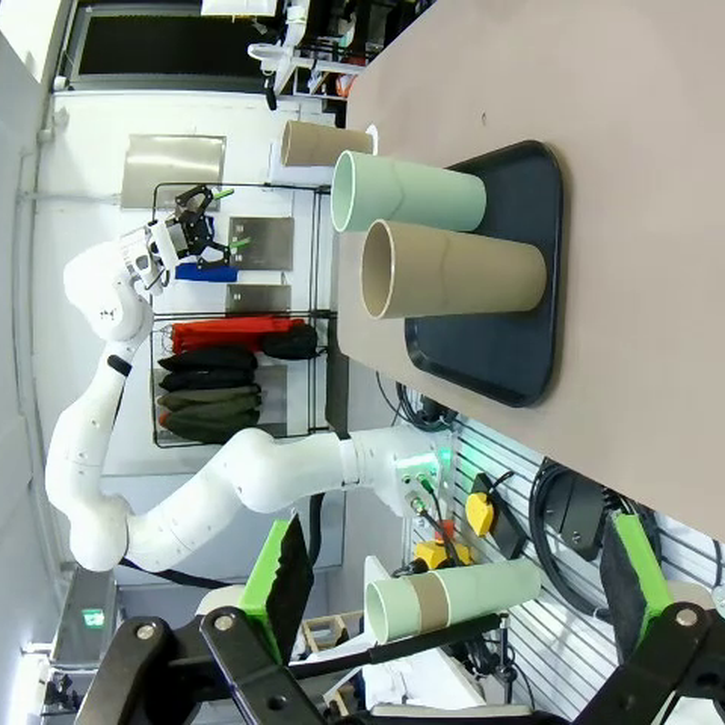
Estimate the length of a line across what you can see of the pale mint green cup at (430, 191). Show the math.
Real size ≈ 17.0 cm
Endpoints: (333, 191), (484, 191)
Size in pixels = 484 − 333 = 151 px
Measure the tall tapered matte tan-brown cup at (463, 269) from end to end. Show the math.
Real size ≈ 17.1 cm
Endpoints: (361, 269), (546, 269)
Size in pixels = 546 − 361 = 185 px
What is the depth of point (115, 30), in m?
3.29
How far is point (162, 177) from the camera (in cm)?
373.7
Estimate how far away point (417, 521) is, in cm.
100.8
